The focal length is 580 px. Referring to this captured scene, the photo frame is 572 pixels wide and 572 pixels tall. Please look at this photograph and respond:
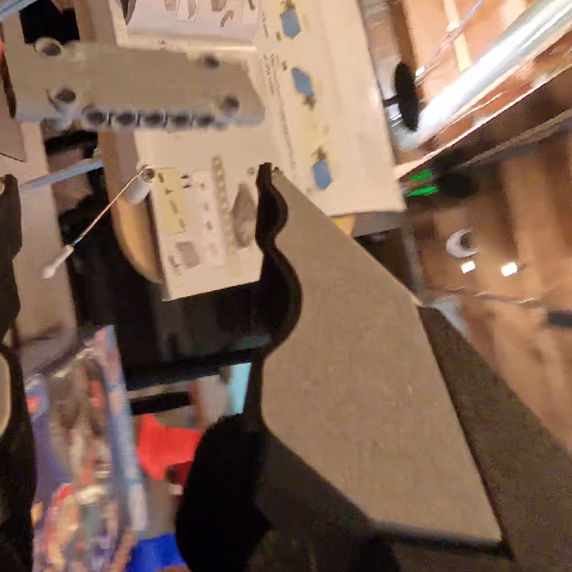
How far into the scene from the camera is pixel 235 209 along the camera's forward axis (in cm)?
43.1

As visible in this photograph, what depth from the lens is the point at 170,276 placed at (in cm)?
38.3

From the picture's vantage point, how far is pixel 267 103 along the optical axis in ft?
1.52

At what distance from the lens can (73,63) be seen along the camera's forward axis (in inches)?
5.15

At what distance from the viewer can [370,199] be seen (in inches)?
21.93

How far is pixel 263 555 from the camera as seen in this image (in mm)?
63

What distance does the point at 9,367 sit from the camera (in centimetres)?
7.5
